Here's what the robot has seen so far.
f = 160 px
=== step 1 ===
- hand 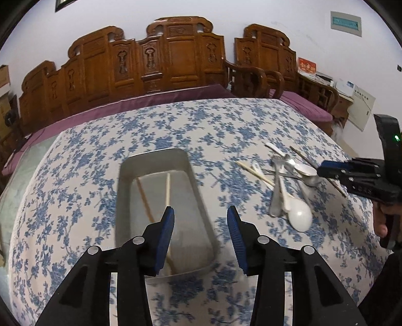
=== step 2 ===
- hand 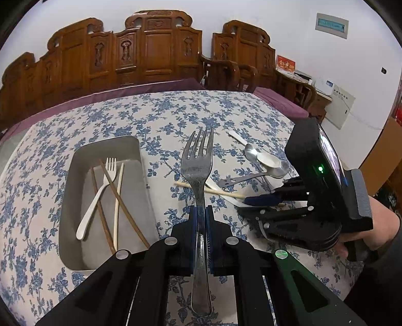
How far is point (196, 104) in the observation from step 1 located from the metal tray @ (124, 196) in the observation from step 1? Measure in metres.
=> around 0.458 m
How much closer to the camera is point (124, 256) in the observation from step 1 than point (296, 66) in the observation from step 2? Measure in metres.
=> 1.285 m
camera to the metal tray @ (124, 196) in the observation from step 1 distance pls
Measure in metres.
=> around 0.236 m
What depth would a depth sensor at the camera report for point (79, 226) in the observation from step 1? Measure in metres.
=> around 0.208 m
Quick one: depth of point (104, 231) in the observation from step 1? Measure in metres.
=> around 0.210 m
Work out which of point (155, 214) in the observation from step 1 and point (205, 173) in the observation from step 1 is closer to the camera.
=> point (155, 214) in the observation from step 1
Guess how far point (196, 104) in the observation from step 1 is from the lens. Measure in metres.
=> around 0.582 m
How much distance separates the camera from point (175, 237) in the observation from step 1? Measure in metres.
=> around 0.212 m
